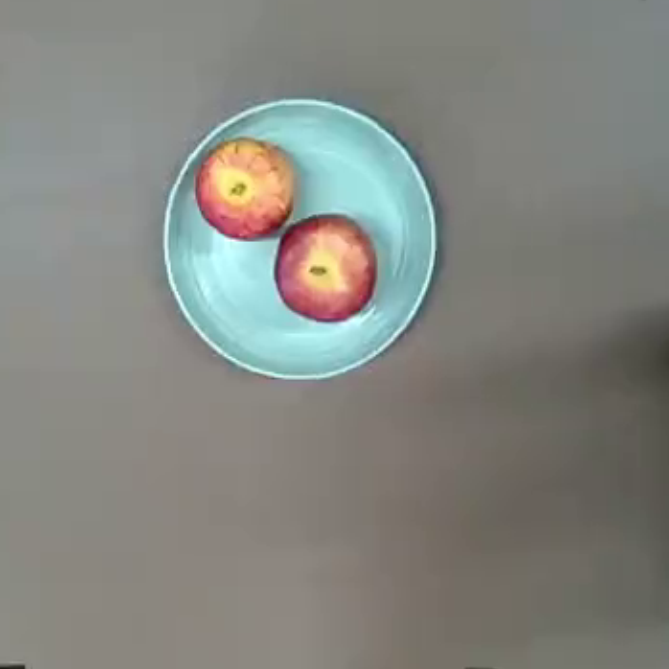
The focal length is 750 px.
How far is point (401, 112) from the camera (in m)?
0.54
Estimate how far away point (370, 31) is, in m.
0.52
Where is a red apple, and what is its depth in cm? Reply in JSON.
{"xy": [326, 255], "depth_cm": 50.2}
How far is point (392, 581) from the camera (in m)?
0.65
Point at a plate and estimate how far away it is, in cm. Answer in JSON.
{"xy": [355, 171], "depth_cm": 54.1}
